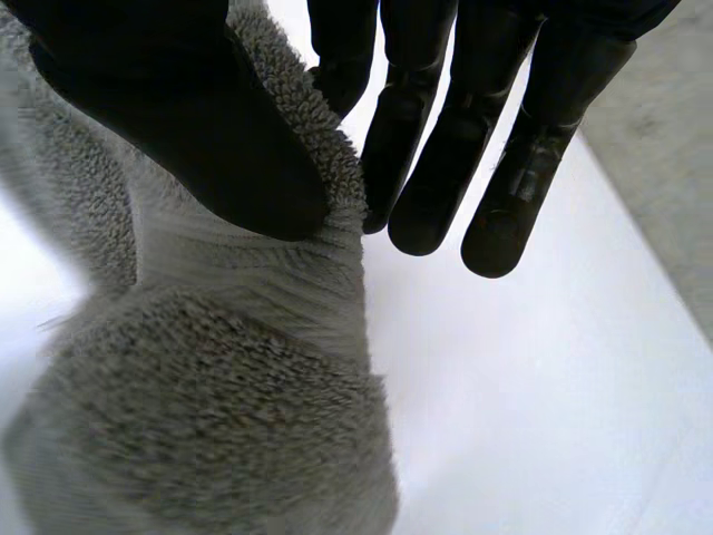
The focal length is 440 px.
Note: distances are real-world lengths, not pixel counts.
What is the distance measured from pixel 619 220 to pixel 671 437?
28.3 centimetres

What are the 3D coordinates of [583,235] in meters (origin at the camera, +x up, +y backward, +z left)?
(0.034, -0.531, -0.280)

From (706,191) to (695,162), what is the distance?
39 millimetres

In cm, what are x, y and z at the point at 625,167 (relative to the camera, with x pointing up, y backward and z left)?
(13.4, -60.5, -38.0)

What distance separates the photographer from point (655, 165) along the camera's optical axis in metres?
0.579

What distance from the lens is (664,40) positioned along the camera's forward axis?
0.538m

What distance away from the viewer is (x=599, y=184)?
0.603 meters

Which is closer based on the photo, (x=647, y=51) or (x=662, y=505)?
(x=662, y=505)

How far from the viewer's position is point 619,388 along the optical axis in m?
0.436

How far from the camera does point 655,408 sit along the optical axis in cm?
45.1

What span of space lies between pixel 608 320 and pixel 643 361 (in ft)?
0.189

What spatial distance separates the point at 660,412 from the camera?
45.1 cm

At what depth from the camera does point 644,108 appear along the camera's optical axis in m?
0.571

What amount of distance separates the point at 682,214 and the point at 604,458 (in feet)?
1.224

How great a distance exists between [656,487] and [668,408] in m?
0.102

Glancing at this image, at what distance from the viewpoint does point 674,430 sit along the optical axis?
0.452 meters

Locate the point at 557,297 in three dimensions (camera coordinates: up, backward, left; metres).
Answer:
(-0.035, -0.464, -0.217)

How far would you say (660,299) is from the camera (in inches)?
22.27

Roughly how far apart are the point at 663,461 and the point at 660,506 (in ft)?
0.149

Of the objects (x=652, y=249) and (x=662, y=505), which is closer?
(x=662, y=505)
